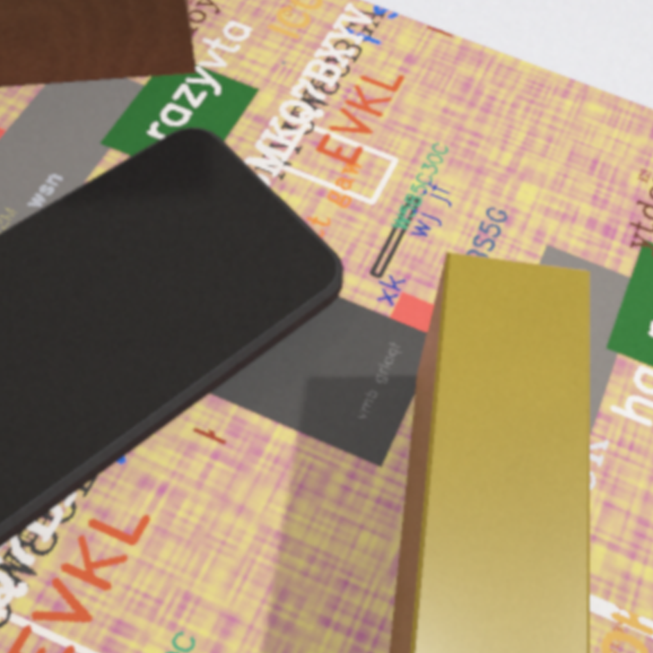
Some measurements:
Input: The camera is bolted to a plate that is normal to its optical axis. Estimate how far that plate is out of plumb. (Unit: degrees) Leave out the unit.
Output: 62
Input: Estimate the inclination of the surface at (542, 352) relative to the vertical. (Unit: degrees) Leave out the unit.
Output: 90
